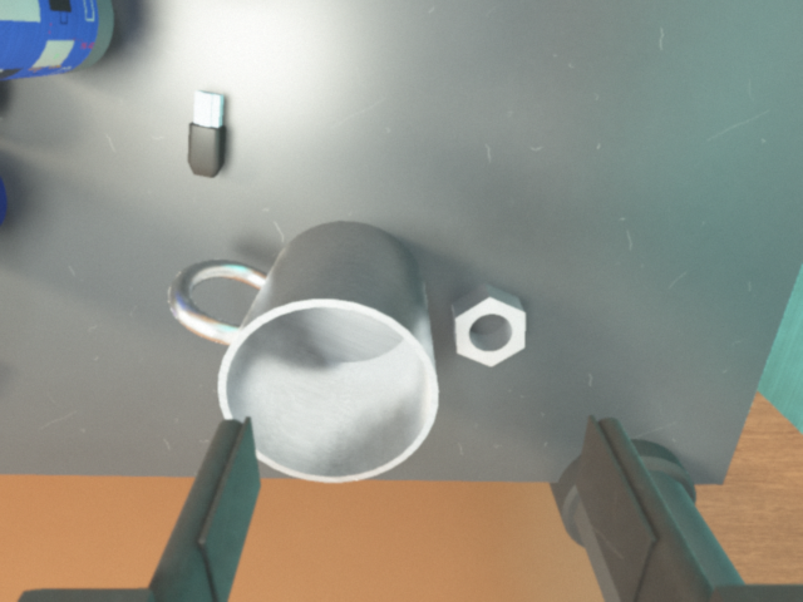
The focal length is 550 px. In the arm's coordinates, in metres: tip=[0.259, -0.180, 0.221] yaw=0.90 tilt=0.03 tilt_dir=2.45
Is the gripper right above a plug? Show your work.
Plug: pixel (207, 136)
Going straight down, the gripper lands at: (403, 193)
Gap right in the picture ≈ -0.097 m
Gap up in the picture ≈ 0.032 m
Picture right, in the arm's axes = (cos(yaw), sin(yaw)) = (cos(0.90), sin(0.90)) = (0.622, 0.783)
Picture up, in the arm's axes = (-sin(yaw), cos(yaw)) = (-0.783, 0.622)
Move = gap right · picture right + gap up · picture up = -0.097 · (0.622, 0.783) + 0.032 · (-0.783, 0.622) = (-0.085, -0.056) m
Goal = tip + move = (0.259, -0.180) + (-0.085, -0.056) = (0.174, -0.236) m
Distance to move = √((-0.085)² + (-0.056)²) = 0.102 m
Lined up (within 0.02 m)? 0.102 ≥ 0.02, so no
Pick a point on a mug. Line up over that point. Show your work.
Mug: pixel (325, 360)
Going straight down, the gripper lands at: (403, 193)
Gap right in the picture ≈ -0.046 m
Gap up in the picture ≈ -0.101 m
Picture right, in the arm's axes = (cos(yaw), sin(yaw)) = (cos(0.90), sin(0.90)) = (0.622, 0.783)
Picture up, in the arm's axes = (-sin(yaw), cos(yaw)) = (-0.783, 0.622)
Move = gap right · picture right + gap up · picture up = -0.046 · (0.622, 0.783) + (-0.101) · (-0.783, 0.622) = (0.050, -0.099) m
Goal = tip + move = (0.259, -0.180) + (0.050, -0.099) = (0.309, -0.279) m
Distance to move = √(0.050² + (-0.099)²) = 0.111 m
Lined up already (within 0.02 m)? 0.111 ≥ 0.02, so no
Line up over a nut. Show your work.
Nut: pixel (496, 340)
Going straight down, the gripper lands at: (403, 193)
Gap right in the picture ≈ 0.055 m
Gap up in the picture ≈ -0.085 m
Picture right, in the arm's axes = (cos(yaw), sin(yaw)) = (cos(0.90), sin(0.90)) = (0.622, 0.783)
Picture up, in the arm's axes = (-sin(yaw), cos(yaw)) = (-0.783, 0.622)
Move = gap right · picture right + gap up · picture up = 0.055 · (0.622, 0.783) + (-0.085) · (-0.783, 0.622) = (0.101, -0.010) m
Goal = tip + move = (0.259, -0.180) + (0.101, -0.010) = (0.360, -0.190) m
Distance to move = √(0.101² + (-0.010)²) = 0.101 m
Lined up already (within 0.02 m)? 0.101 ≥ 0.02, so no
